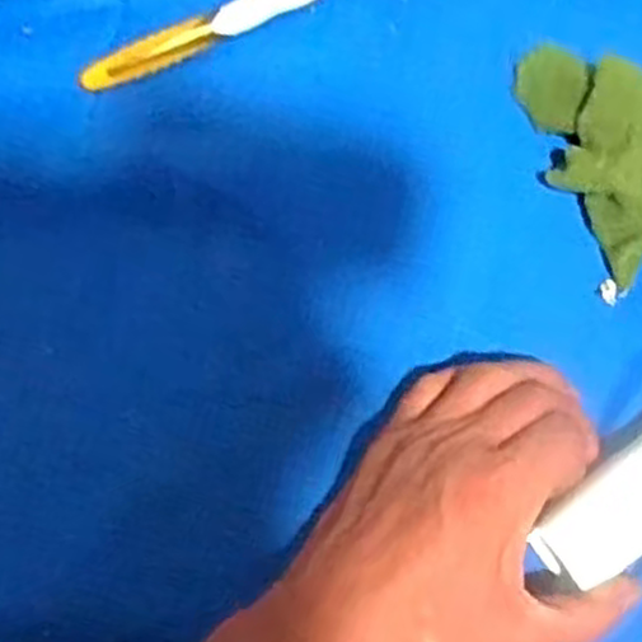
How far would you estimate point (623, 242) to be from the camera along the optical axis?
14.72 inches

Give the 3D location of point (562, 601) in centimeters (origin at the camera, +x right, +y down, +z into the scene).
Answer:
(8.5, 9.8, 30.8)

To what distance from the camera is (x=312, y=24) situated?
0.450 m

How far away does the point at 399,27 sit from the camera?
44.5 centimetres

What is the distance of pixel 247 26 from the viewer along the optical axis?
450 millimetres

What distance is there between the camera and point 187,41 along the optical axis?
0.452 metres

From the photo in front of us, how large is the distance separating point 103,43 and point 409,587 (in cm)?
29.5

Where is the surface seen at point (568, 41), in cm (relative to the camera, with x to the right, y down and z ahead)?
(11.4, -12.4, 43.6)

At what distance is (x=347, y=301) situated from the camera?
0.394 metres

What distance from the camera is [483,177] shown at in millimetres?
405

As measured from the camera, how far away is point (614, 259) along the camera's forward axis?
1.236ft

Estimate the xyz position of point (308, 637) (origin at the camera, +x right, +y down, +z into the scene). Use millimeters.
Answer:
(-4, 102, 292)

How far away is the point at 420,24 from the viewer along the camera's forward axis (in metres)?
0.445

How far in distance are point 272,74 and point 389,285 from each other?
0.378ft
